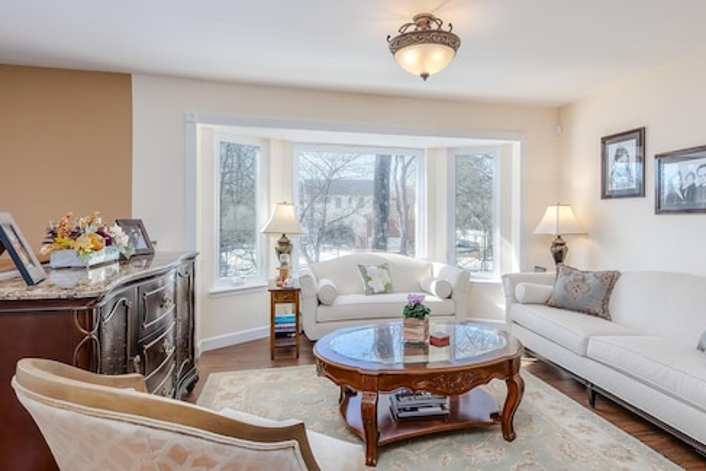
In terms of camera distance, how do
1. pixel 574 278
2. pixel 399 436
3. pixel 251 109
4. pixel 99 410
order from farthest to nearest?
pixel 251 109
pixel 574 278
pixel 399 436
pixel 99 410

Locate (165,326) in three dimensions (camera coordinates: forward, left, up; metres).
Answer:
(2.79, 1.11, -0.54)

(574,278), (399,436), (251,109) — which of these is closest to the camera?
(399,436)

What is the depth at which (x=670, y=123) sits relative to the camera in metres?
3.36

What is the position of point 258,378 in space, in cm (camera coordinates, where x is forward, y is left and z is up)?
(361, 73, -113)

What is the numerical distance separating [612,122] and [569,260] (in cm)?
154

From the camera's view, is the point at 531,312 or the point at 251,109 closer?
the point at 531,312

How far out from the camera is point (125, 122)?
13.4 feet

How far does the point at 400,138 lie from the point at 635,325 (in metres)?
2.87

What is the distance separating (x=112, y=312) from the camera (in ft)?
6.51

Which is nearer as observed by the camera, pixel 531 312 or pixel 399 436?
pixel 399 436

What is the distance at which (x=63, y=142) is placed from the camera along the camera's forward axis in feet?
13.1

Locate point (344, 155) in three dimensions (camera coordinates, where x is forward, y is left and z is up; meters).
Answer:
(5.32, 0.09, 0.96)

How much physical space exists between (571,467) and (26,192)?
4486 millimetres

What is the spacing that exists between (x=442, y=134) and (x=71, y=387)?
13.6 feet

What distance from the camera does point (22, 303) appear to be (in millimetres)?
1746

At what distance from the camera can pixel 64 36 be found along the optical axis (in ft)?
10.7

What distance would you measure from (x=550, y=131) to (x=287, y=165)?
305cm

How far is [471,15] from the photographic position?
262 cm

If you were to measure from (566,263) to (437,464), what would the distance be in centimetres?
322

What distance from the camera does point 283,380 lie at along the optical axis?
356 cm

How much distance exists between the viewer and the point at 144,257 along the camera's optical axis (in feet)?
10.2

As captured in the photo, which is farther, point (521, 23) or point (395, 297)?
point (395, 297)
